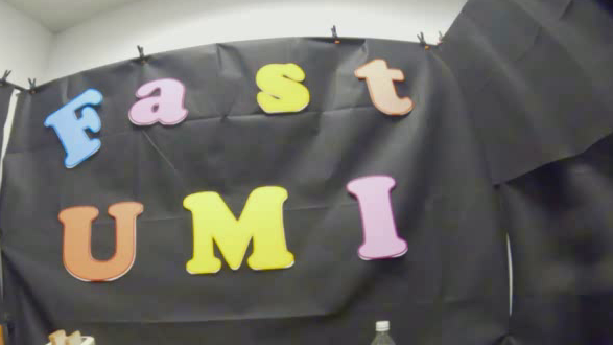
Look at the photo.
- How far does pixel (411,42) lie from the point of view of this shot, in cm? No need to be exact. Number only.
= 146
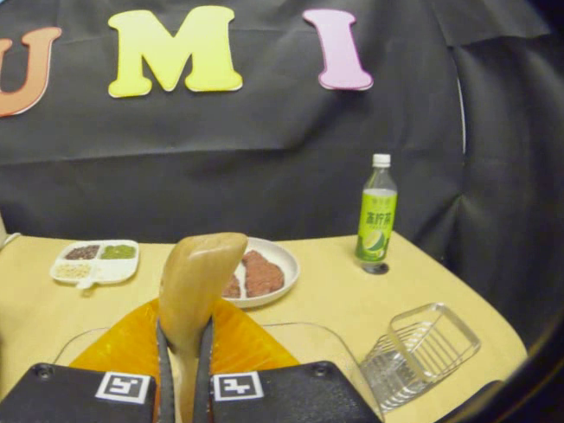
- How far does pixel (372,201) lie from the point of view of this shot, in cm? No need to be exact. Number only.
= 47
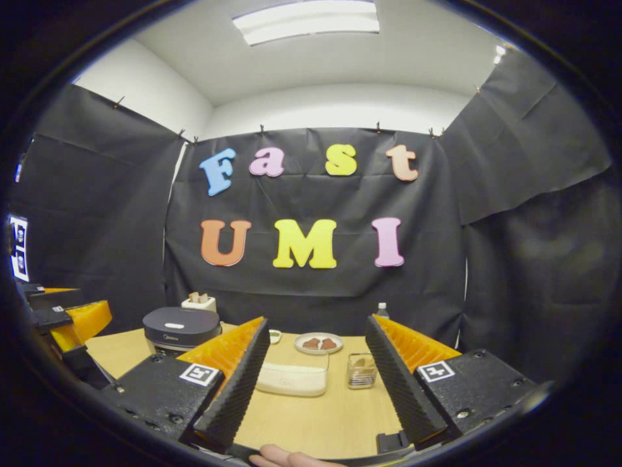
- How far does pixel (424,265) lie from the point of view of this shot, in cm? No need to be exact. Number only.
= 103
